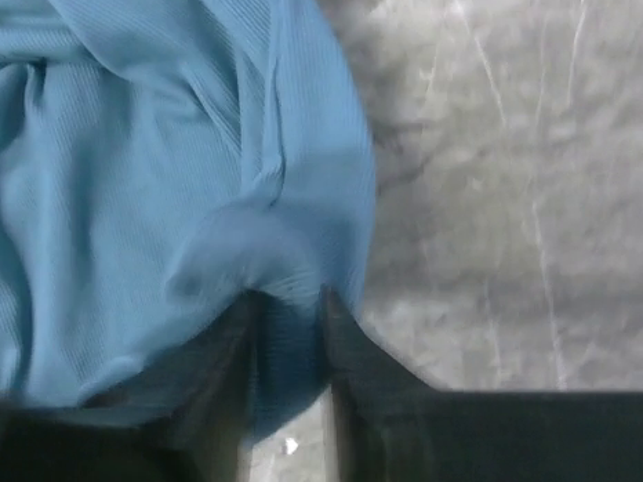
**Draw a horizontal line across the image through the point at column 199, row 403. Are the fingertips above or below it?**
The fingertips appear above the point at column 199, row 403 in the image.

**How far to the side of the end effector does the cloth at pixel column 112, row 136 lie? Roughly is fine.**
78 mm to the left, more or less.

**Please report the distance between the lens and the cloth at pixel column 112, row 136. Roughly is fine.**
Somewhere near 227 mm.

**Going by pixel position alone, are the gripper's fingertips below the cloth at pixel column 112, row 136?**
Yes.

